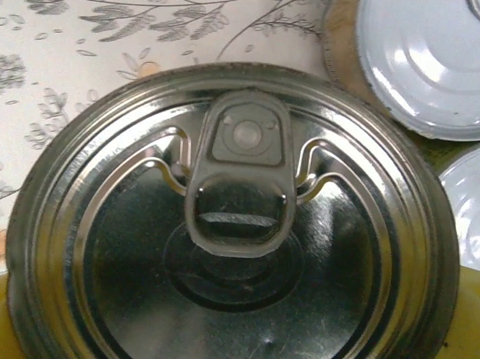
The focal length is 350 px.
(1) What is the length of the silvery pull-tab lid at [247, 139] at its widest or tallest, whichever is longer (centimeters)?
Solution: 3.2 centimeters
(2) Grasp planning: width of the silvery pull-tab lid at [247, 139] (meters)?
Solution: 0.020 meters
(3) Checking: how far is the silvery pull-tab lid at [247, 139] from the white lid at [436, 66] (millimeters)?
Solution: 76 millimeters
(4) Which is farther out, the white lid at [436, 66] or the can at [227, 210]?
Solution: The white lid
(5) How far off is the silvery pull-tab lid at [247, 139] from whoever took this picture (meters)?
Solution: 0.068 meters
